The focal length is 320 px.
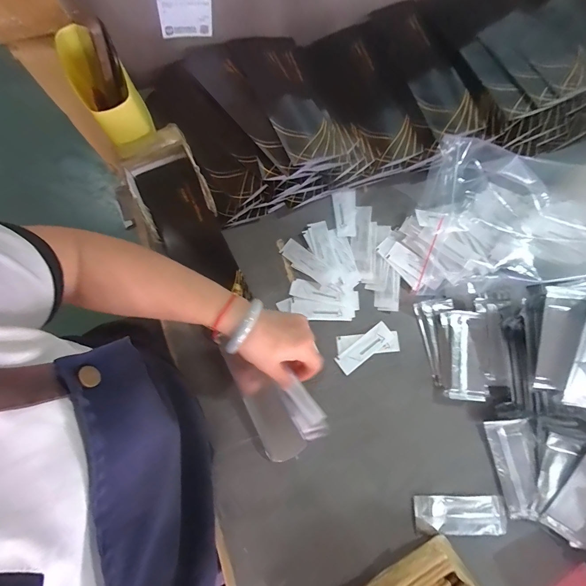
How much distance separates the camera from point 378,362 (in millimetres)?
468

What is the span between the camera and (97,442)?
0.203 meters

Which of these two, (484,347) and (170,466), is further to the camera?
(484,347)

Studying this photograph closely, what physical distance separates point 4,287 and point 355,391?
40.7 cm

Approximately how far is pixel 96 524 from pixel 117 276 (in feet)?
0.707

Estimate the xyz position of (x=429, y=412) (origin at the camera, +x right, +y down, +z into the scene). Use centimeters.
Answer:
(19.9, 17.3, 46.1)

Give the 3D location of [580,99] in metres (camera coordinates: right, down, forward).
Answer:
(0.410, -0.276, 0.453)

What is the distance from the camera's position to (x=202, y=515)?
0.285 meters

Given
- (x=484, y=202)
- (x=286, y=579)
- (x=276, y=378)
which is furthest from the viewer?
(x=484, y=202)

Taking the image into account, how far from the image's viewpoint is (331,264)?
0.489 meters

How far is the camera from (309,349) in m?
0.360

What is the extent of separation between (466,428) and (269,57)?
2.075 ft

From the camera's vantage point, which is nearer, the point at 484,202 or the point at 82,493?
the point at 82,493

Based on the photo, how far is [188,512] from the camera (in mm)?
276

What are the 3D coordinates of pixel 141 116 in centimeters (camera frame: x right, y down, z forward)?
(-22.2, -25.8, 46.4)

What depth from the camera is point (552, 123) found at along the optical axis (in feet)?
1.514

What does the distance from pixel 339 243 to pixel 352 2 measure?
0.392 metres

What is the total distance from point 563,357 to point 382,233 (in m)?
0.285

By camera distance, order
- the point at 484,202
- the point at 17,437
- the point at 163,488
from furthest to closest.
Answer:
the point at 484,202
the point at 163,488
the point at 17,437

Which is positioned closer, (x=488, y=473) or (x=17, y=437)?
(x=17, y=437)

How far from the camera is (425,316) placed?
482 millimetres

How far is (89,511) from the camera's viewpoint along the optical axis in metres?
0.192

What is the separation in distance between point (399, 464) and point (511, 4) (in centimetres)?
71.5
